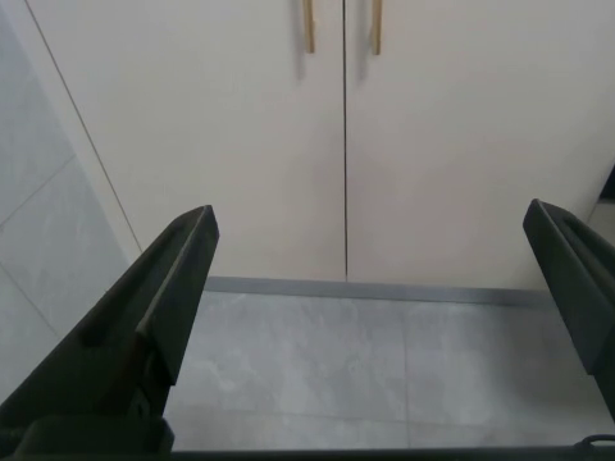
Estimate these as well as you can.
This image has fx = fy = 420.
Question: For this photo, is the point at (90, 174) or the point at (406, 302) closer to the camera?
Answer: The point at (90, 174).

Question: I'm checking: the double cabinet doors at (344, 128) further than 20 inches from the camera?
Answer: Yes.

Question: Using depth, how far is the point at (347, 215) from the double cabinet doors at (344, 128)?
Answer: 6.8 inches.

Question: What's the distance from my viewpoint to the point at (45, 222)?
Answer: 26.2 inches.

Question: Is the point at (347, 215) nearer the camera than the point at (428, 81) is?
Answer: No.

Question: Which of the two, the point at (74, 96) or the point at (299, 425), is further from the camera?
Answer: The point at (299, 425).

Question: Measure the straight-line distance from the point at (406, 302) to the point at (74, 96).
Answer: 29.4 inches.

